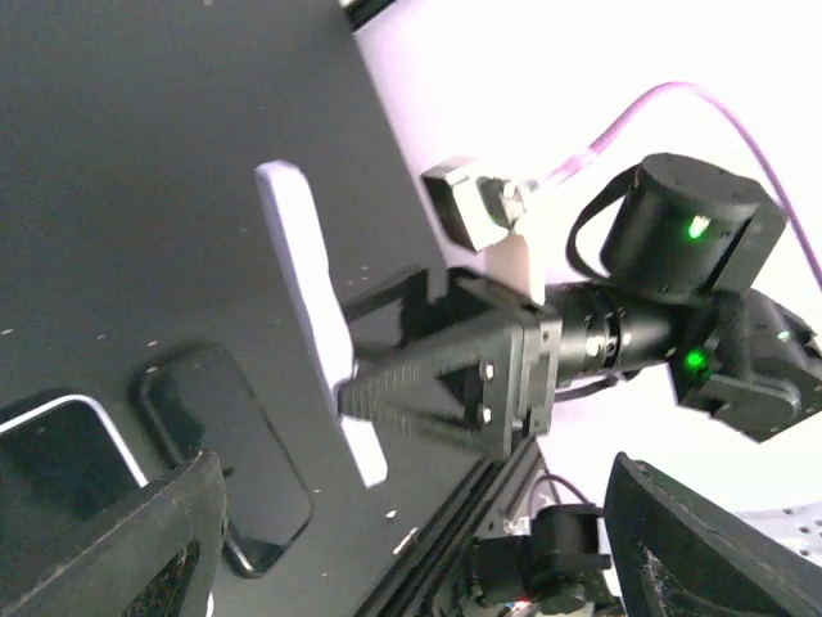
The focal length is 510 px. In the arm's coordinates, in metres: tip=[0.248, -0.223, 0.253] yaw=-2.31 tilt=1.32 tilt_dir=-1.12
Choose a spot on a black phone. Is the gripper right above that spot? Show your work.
Black phone: at (201, 405)
Spot straight below the gripper: left of the picture
Offset right in the picture ~ 0.086 m
Offset up in the picture ~ 0.125 m
Picture right, in the arm's axes = (cos(yaw), sin(yaw)) = (cos(-2.31), sin(-2.31)) = (-0.674, -0.739)
Picture up, in the arm's axes = (-sin(yaw), cos(yaw)) = (0.739, -0.674)
Move = offset right * picture right + offset up * picture up = 0.086 * (-0.674, -0.739) + 0.125 * (0.739, -0.674) = (0.034, -0.148) m
Goal = tip + move = (0.248, -0.223) + (0.034, -0.148) = (0.282, -0.371) m
Distance to move = sqrt(0.034**2 + (-0.148)**2) = 0.152 m
Lined up (within 0.02 m)? 0.152 >= 0.02, so no
